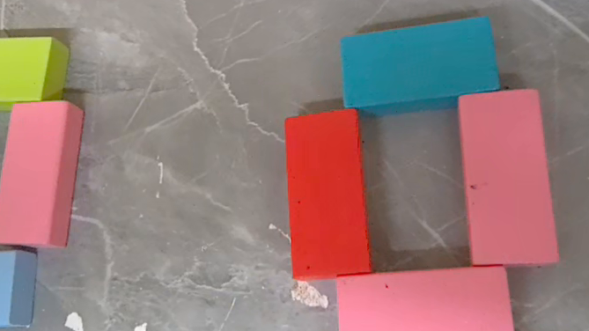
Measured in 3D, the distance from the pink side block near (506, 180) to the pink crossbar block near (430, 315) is 53 mm.
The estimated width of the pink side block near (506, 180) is 29 mm.
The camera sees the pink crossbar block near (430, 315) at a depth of 208 mm.
